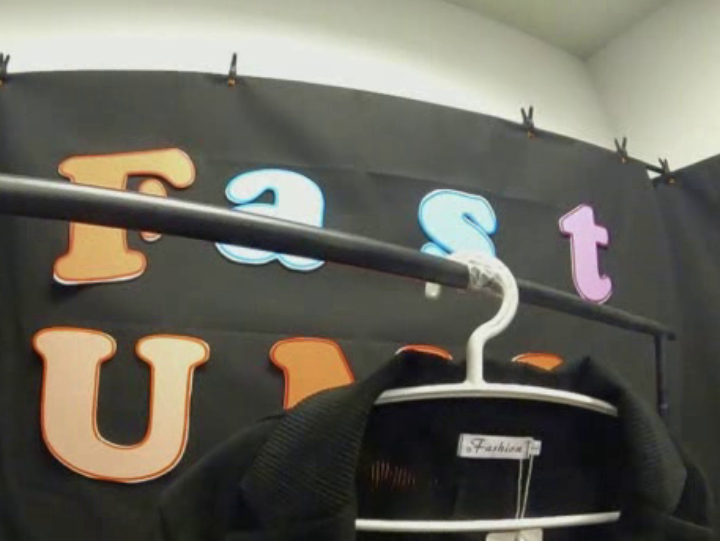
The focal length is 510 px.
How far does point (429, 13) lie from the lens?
1.824 m

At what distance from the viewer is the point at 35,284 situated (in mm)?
803

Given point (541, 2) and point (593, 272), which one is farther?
point (541, 2)

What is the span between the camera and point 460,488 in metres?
0.281

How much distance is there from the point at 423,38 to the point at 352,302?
1369 mm

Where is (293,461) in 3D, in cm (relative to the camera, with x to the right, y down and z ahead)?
(-3.3, 11.8, 25.6)

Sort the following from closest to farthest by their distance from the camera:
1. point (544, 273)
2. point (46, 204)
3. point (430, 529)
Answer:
point (46, 204) → point (430, 529) → point (544, 273)

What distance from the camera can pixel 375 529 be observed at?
266 mm

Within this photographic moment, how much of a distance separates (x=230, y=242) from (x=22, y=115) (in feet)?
3.597

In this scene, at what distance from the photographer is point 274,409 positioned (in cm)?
86.0

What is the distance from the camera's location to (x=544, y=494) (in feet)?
0.943

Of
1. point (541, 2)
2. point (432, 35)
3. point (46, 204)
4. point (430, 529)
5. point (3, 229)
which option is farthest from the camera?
point (541, 2)

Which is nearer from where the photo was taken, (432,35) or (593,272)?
(593,272)

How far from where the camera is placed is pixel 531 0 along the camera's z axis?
2.075 m

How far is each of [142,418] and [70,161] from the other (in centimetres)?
64.2

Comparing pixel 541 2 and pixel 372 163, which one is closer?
pixel 372 163

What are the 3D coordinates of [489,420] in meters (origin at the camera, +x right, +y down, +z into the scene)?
(0.085, 0.101, 0.296)

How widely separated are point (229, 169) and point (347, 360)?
0.513 m

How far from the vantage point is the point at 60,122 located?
976 mm

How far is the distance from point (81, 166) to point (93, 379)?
0.522 metres

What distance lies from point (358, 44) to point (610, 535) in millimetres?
1768

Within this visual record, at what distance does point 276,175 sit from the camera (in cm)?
104.1

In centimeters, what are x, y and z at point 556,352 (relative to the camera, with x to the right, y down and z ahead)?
(42.7, 17.8, 100.7)
